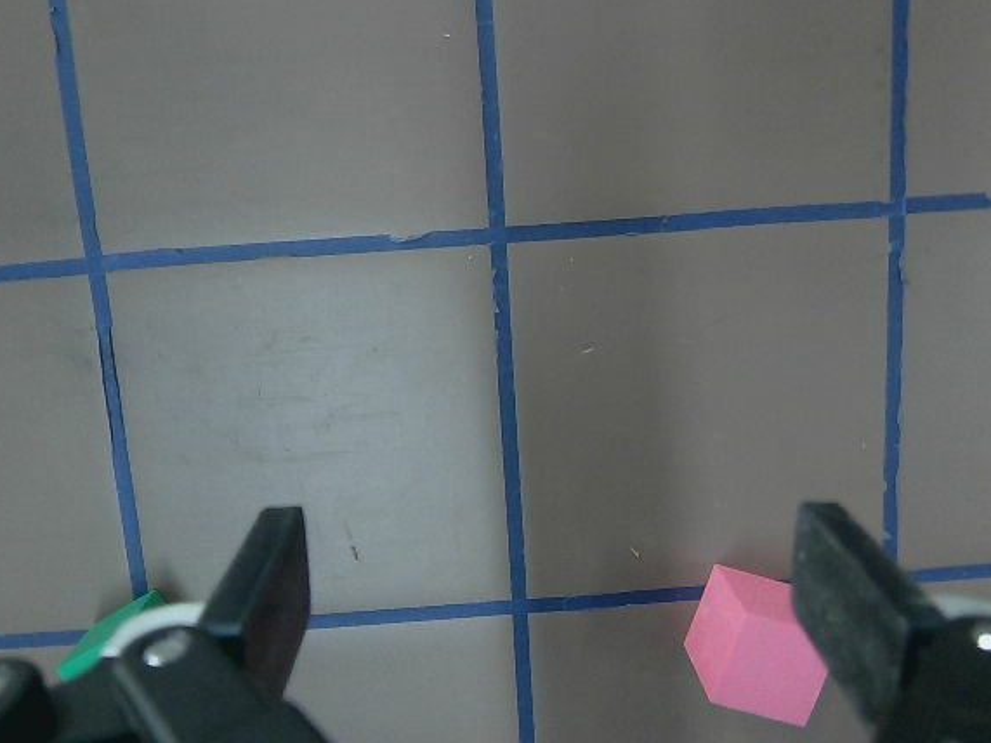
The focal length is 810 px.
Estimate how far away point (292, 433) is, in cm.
49.3
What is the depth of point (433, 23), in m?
0.457
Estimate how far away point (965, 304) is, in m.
0.491
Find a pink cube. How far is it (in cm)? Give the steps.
Pixel: (757, 664)
Opposite edges: (741, 709), (776, 580)
Span in pixels = sqrt((776 - 741)^2 + (709 - 580)^2) = 134 px
Real span: about 8.0 cm
Distance = focal length * real span / span in pixels = 810 * 8.0 / 134 = 48.4 cm
